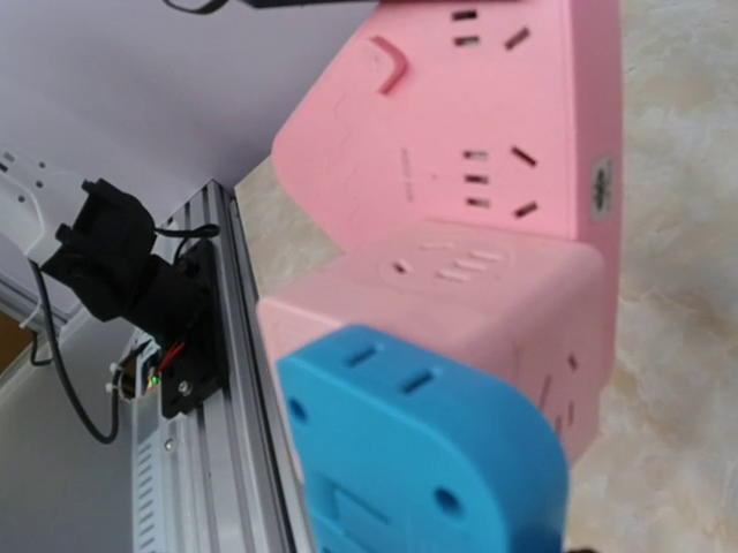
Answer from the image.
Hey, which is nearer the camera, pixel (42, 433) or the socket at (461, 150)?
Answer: The socket at (461, 150)
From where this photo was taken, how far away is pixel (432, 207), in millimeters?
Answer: 162 mm
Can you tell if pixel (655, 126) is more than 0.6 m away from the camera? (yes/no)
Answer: No
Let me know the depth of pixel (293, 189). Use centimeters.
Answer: 20.3 cm
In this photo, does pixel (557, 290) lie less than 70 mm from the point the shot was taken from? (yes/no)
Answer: No
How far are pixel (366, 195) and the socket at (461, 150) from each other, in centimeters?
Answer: 4.0 cm
